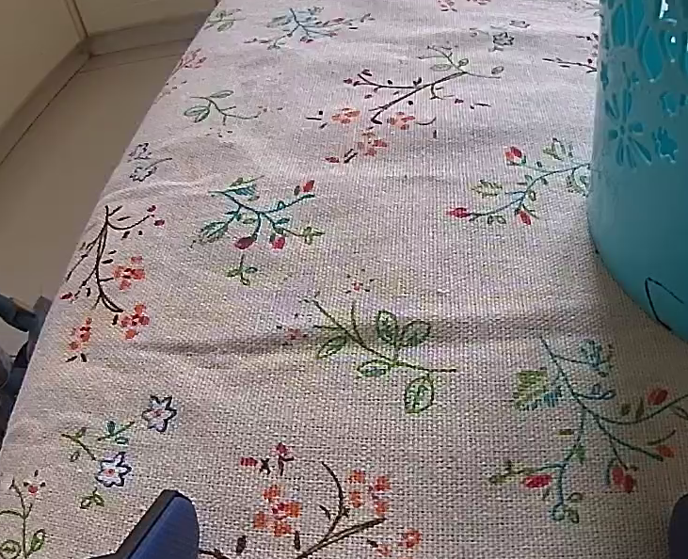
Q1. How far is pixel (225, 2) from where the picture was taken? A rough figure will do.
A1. The camera is separated from pixel (225, 2) by 29 centimeters.

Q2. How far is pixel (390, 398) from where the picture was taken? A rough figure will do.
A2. The camera is separated from pixel (390, 398) by 13 centimeters.

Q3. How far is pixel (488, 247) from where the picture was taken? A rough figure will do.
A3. The camera is separated from pixel (488, 247) by 16 centimeters.

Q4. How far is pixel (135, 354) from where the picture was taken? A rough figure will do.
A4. The camera is separated from pixel (135, 354) by 15 centimeters.

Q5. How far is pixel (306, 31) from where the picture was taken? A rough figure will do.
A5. The camera is separated from pixel (306, 31) by 25 centimeters.

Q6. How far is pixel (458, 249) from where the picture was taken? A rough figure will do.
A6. The camera is separated from pixel (458, 249) by 16 centimeters.

